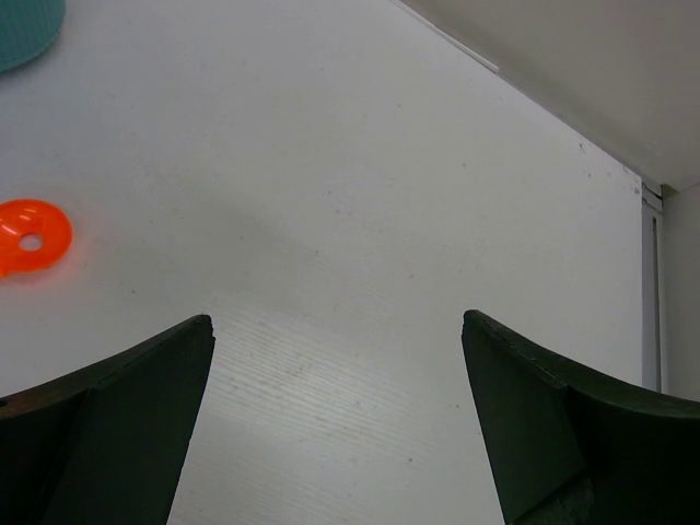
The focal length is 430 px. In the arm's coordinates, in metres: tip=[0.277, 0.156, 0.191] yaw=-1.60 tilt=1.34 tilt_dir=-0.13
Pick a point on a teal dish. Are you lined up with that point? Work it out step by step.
Teal dish: pixel (30, 22)
Where the gripper would land if lowered vertically: (250, 394)
Error right in the picture ≈ -0.169 m
Error up in the picture ≈ 0.211 m
Picture right, in the arm's axes = (cos(yaw), sin(yaw)) = (cos(-1.60), sin(-1.60)) = (-0.029, -1.000)
Picture up, in the arm's axes = (-sin(yaw), cos(yaw)) = (1.000, -0.029)
Move = error right · picture right + error up · picture up = -0.169 · (-0.029, -1.000) + 0.211 · (1.000, -0.029) = (0.216, 0.163) m
New position = tip + move = (0.277, 0.156) + (0.216, 0.163) = (0.493, 0.319) m
Length of the move = √(0.216² + 0.163²) = 0.271 m
Lined up (within 0.02 m)? 0.271 ≥ 0.02, so no
